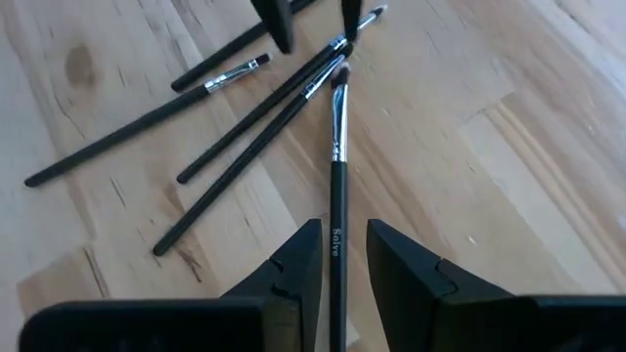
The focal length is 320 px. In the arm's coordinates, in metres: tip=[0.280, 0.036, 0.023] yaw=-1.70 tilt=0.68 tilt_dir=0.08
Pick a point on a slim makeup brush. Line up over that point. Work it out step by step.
Slim makeup brush: at (157, 116)
Going straight down, the gripper lands at: (354, 238)
Gap right in the picture ≈ -0.103 m
Gap up in the picture ≈ 0.064 m
Picture right, in the arm's axes = (cos(yaw), sin(yaw)) = (cos(-1.70), sin(-1.70)) = (-0.129, -0.992)
Picture up, in the arm's axes = (-sin(yaw), cos(yaw)) = (0.992, -0.129)
Move = gap right * picture right + gap up * picture up = -0.103 * (-0.129, -0.992) + 0.064 * (0.992, -0.129) = (0.077, 0.094) m
Goal = tip + move = (0.280, 0.036) + (0.077, 0.094) = (0.357, 0.130) m
Distance to move = sqrt(0.077^2 + 0.094^2) = 0.122 m
Lined up already (within 0.02 m)? 0.122 >= 0.02, so no
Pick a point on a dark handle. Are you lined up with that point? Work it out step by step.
Dark handle: at (279, 122)
Going straight down, the gripper lands at: (354, 238)
Gap right in the picture ≈ -0.037 m
Gap up in the picture ≈ 0.058 m
Picture right, in the arm's axes = (cos(yaw), sin(yaw)) = (cos(-1.70), sin(-1.70)) = (-0.129, -0.992)
Picture up, in the arm's axes = (-sin(yaw), cos(yaw)) = (0.992, -0.129)
Move = gap right * picture right + gap up * picture up = -0.037 * (-0.129, -0.992) + 0.058 * (0.992, -0.129) = (0.062, 0.029) m
Goal = tip + move = (0.280, 0.036) + (0.062, 0.029) = (0.342, 0.065) m
Distance to move = sqrt(0.062^2 + 0.029^2) = 0.068 m
Lined up (within 0.02 m)? 0.068 >= 0.02, so no
